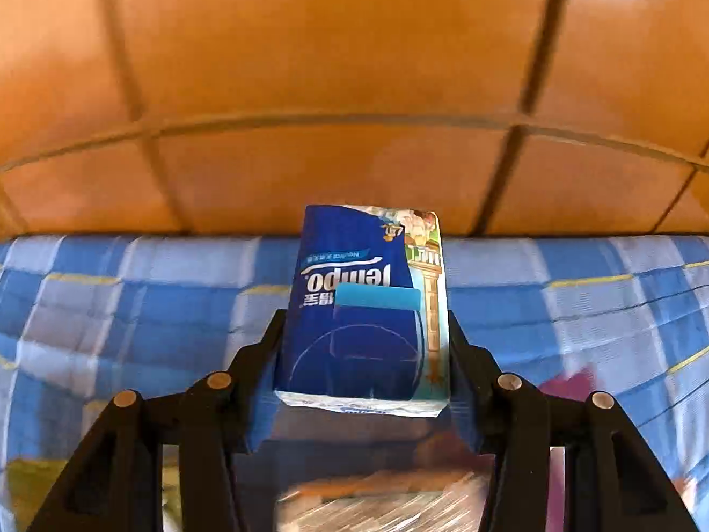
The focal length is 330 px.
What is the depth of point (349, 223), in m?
0.12
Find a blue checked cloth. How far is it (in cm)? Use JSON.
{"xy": [131, 297], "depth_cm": 31.7}
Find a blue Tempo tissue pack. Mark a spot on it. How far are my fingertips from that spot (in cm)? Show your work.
Where the fingertips would meet: at (362, 316), depth ≈ 13.1 cm
Blue Tempo tissue pack: at (366, 323), depth ≈ 9.9 cm
Ahead = object depth - fingertip depth = 9.9 - 13.1 = -3.2 cm
Right of the fingertips ≈ 0.1 cm
Down from the fingertips ≈ -0.6 cm
Total distance = √(ahead² + right² + down²) = √((-3.2)² + 0.1² + (-0.6)²) = 3.3 cm
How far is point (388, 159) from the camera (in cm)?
32.5
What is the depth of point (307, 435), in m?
0.24
